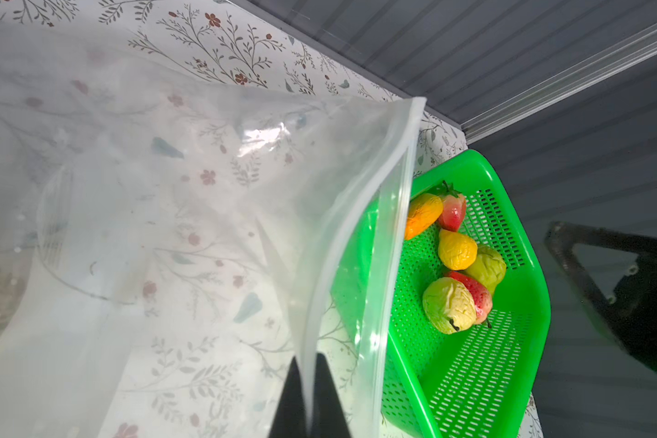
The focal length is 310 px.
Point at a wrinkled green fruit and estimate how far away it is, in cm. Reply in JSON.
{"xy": [488, 267], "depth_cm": 48.3}
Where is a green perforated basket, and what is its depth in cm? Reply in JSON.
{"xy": [533, 301], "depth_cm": 48.9}
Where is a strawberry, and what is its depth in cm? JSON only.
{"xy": [453, 210], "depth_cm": 49.9}
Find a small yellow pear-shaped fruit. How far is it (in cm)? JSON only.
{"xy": [457, 248], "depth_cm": 46.6}
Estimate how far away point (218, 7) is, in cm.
38.7
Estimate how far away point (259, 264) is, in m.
0.309
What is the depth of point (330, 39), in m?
0.523
